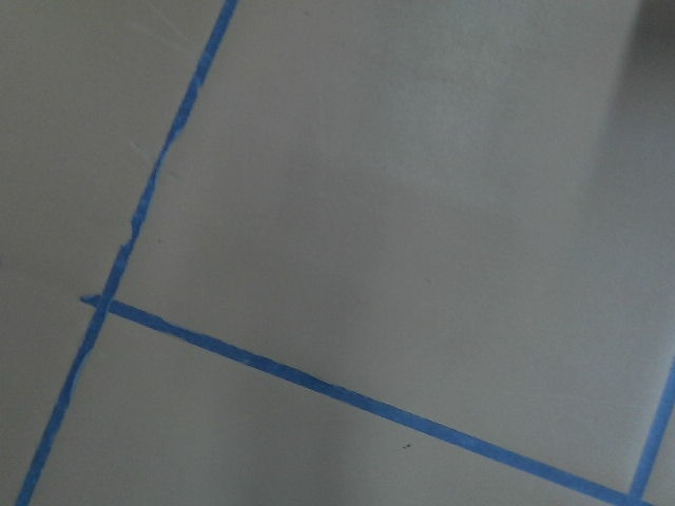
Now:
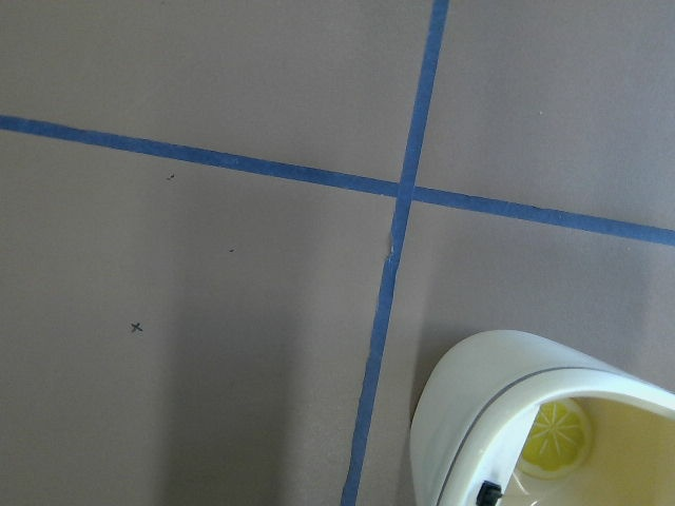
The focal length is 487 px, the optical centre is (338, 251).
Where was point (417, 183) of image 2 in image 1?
[644, 498]
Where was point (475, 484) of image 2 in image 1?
out of view
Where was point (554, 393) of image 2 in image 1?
out of view
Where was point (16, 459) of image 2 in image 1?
out of view
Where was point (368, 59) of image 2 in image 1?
[615, 371]
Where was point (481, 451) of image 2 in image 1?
out of view
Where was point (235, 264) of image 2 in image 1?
out of view
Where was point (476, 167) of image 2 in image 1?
out of view
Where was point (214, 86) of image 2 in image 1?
[464, 368]
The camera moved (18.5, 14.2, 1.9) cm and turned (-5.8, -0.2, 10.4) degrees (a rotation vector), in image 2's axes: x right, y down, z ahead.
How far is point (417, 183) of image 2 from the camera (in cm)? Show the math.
Match in image 1: (644, 498)
Lens distortion: small
With the camera's turn undone = (644, 498) rotated by (5.8, 0.2, -10.4) degrees = (668, 383)
Shift in x = 668 - 417 = 251 px
Pixels from centre = 668 - 338 = 330 px
Depth = (focal length × move right - pixels from centre × move ahead) / shift = (487 × 18.5 - 330 × 1.9) / 251 = (9009.5 - 627) / 251 = 8382.5 / 251 = 33.4 cm
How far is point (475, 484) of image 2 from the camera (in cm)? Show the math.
Match in image 1: out of view, so can't triangulate
Estimated depth ≈ 20.2 cm
